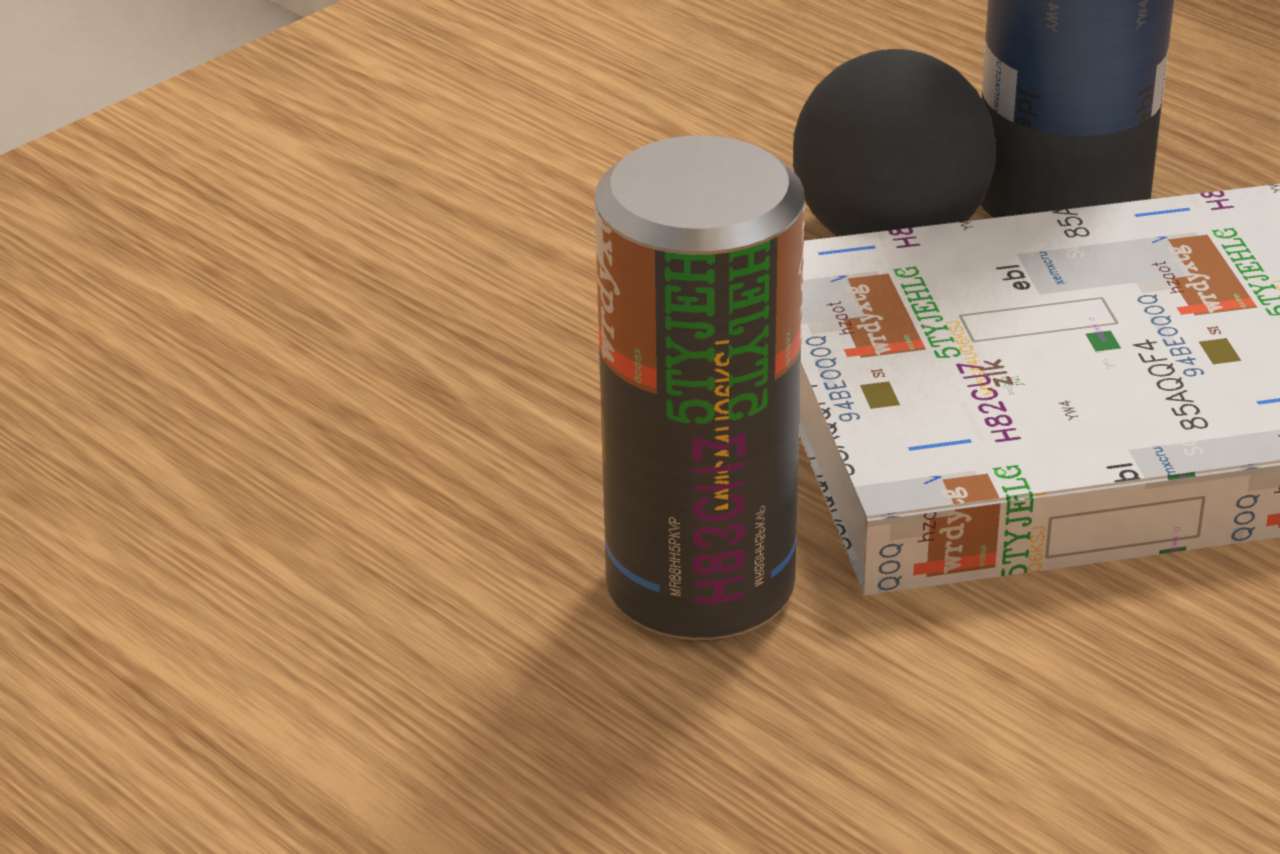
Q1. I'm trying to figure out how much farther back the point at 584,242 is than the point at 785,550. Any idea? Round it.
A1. 0.17 m

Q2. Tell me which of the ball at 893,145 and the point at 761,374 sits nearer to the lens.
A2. the point at 761,374

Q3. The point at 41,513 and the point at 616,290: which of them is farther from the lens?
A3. the point at 41,513

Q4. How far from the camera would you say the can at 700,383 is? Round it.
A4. 0.68 m

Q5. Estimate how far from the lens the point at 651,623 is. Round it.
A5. 0.73 m

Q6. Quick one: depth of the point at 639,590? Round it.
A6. 0.73 m

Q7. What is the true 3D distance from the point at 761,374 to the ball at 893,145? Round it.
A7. 0.19 m

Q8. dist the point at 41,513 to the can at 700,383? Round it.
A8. 0.22 m

